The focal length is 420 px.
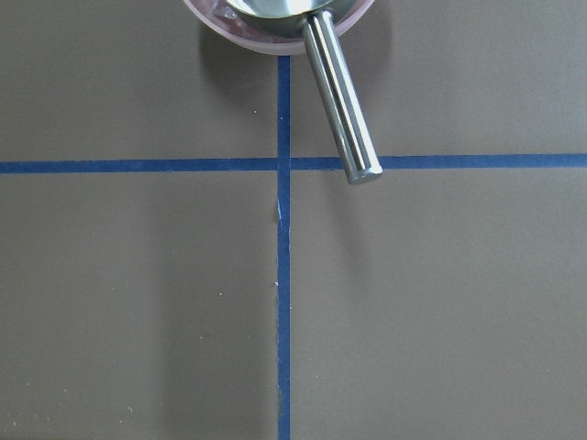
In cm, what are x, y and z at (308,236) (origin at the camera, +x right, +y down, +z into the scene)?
(1.1, 1.4, 33.5)

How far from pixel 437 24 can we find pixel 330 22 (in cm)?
13.4

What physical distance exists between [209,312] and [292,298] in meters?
0.068

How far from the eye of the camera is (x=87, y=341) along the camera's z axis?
0.352 m

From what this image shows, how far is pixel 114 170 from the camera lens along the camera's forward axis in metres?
0.346

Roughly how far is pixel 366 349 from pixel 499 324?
0.339ft

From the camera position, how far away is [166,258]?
1.132 ft

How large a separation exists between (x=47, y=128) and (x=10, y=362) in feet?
0.657

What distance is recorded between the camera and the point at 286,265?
1.106ft

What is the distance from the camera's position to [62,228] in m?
0.351

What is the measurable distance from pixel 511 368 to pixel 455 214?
12.7 cm

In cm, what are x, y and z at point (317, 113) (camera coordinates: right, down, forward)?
(1.8, -8.3, 33.2)

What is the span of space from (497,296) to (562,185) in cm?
9.7

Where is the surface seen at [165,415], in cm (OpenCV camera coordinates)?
(-10.6, 16.2, 34.9)

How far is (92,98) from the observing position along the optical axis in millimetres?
346

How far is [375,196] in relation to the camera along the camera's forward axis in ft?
1.083

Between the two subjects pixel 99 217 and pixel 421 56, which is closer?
pixel 421 56

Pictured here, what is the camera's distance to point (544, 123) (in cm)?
31.9

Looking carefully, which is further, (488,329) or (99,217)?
(99,217)

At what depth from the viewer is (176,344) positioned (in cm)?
34.6

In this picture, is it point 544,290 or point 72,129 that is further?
point 72,129
